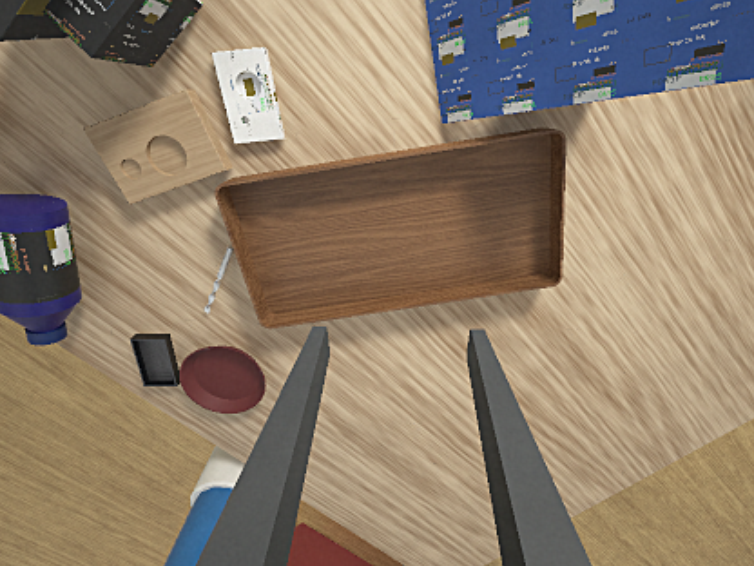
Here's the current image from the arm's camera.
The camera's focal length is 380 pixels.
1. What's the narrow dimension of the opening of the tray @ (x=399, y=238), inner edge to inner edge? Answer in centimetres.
~14.3 centimetres
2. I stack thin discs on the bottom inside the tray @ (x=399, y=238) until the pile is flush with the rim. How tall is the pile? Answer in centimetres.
~2.6 centimetres
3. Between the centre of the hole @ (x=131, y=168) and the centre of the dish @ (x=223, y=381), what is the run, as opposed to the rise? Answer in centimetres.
~23.7 centimetres
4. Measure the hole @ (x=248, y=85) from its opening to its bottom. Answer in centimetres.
~0.6 centimetres
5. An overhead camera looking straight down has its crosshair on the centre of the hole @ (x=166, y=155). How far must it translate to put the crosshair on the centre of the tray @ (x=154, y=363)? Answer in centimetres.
~23.3 centimetres
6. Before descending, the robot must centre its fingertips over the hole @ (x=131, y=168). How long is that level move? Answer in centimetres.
~22.6 centimetres
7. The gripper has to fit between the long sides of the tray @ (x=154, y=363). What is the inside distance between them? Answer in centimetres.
~3.4 centimetres
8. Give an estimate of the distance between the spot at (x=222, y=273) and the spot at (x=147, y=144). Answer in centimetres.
~13.0 centimetres
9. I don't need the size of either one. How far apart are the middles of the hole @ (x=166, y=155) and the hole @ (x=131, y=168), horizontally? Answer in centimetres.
~3.5 centimetres
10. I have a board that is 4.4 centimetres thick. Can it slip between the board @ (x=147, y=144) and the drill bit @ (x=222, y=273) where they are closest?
yes
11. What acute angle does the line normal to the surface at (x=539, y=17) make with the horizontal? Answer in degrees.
~47 degrees
